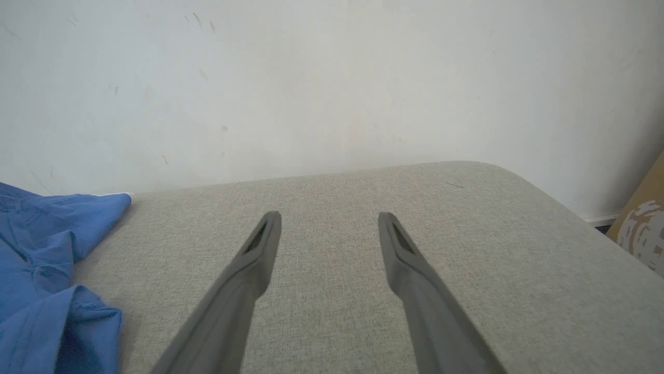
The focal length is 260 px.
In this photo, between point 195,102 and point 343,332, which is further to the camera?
point 195,102

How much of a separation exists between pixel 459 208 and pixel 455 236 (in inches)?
2.00

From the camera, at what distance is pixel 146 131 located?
437mm

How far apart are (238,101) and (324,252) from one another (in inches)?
12.53

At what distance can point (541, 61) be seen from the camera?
0.43 meters

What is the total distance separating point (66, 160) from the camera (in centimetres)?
45.3

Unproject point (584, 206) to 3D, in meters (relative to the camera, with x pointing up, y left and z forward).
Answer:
(-0.050, -0.632, 0.615)

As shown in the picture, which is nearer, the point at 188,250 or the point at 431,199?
the point at 188,250

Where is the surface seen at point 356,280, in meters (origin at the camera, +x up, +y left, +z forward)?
(-0.072, -0.020, 0.196)

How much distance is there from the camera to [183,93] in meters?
0.41

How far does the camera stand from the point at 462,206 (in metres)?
0.28

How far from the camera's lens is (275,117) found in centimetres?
44.3

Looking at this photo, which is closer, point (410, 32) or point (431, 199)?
point (431, 199)

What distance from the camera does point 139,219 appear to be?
286 mm

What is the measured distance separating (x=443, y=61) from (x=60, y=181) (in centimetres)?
73.3

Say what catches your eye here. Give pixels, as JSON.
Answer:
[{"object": "cardboard box", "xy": [644, 229]}, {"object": "garment", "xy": [36, 250]}]

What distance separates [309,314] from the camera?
0.567ft

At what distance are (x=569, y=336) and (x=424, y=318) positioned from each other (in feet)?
0.56
